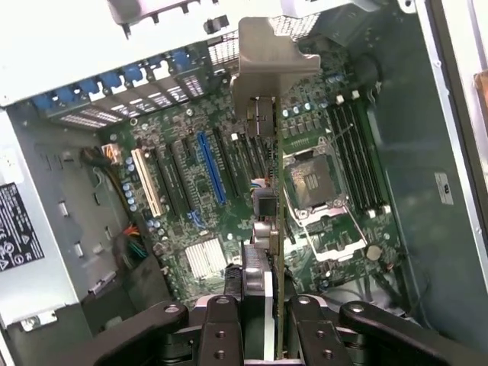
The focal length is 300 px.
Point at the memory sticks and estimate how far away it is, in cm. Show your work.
Pixel: (354, 160)
Edge pixels: (339, 104), (371, 208)
Size in the image = sqrt((371 - 339)^2 + (208 - 104)^2) = 109 px
Physical size: about 13.8 cm
Distance = focal length * physical size / size in the image = 300 * 13.8 / 109 = 38.0 cm
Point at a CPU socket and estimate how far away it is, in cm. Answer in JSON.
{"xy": [313, 182], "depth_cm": 38.2}
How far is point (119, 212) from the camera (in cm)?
36.5
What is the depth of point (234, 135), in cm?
35.6
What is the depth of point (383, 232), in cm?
39.1
